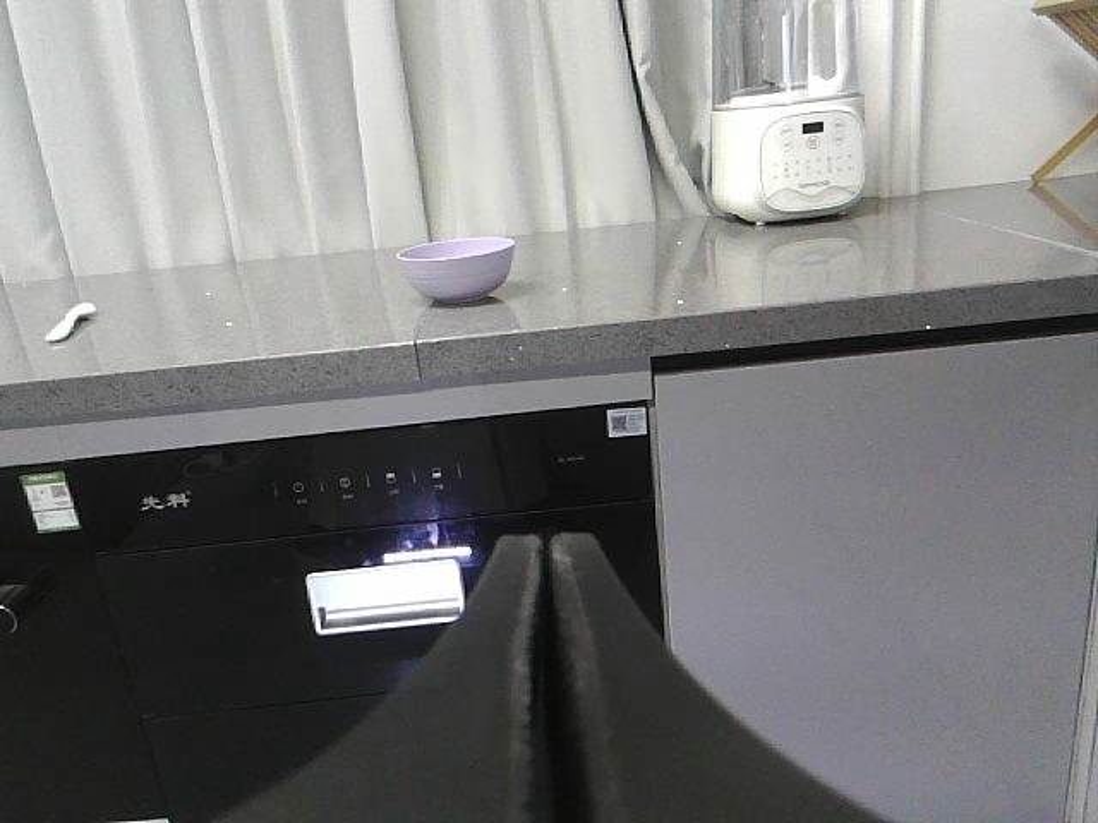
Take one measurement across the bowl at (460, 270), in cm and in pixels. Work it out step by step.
Actual size ~ 11.2 cm
Opposite edges: (407, 276), (510, 265)
Apparent size = sqrt((510 - 407)**2 + (276 - 265)**2) = 104 px
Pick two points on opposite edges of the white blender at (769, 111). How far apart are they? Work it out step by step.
Actual size ~ 20.3 cm
Opposite edges: (714, 111), (862, 111)
Apparent size = 862 - 714 = 148 px
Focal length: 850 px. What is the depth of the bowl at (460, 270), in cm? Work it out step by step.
Depth = focal length * actual size / apparent size = 850 * 11.2 / 104 = 91.5 cm
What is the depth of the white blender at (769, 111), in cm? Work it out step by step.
Depth = focal length * actual size / apparent size = 850 * 20.3 / 148 = 116.6 cm
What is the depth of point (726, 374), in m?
0.843
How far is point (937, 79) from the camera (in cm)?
135.0
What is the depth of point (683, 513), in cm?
91.0
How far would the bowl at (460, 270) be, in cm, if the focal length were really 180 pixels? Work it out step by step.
Depth = focal length * actual size / apparent size = 180 * 11.2 / 104 = 19.4 cm
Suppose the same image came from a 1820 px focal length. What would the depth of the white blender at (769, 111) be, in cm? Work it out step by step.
Depth = focal length * actual size / apparent size = 1820 * 20.3 / 148 = 249.6 cm
